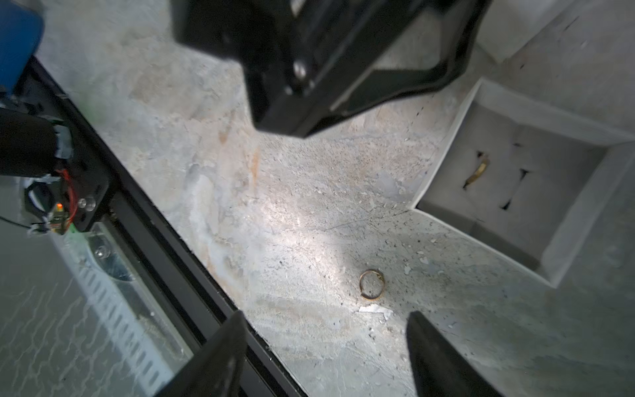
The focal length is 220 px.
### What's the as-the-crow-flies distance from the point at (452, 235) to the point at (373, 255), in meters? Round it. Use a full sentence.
The segment joining the point at (452, 235) and the point at (373, 255) has a length of 0.05 meters.

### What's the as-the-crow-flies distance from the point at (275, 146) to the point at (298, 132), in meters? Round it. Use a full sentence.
The segment joining the point at (275, 146) and the point at (298, 132) has a length of 0.12 meters.

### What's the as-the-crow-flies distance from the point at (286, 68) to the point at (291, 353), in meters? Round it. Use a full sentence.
The segment joining the point at (286, 68) and the point at (291, 353) has a length of 0.19 meters.

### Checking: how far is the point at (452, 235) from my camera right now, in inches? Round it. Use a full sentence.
Along the camera's viewing axis, the point at (452, 235) is 6 inches out.

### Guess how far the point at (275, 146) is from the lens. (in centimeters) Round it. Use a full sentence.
Looking through the camera, the point at (275, 146) is about 19 centimeters away.

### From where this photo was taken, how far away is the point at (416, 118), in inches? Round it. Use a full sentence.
In this image, the depth of the point at (416, 118) is roughly 6 inches.

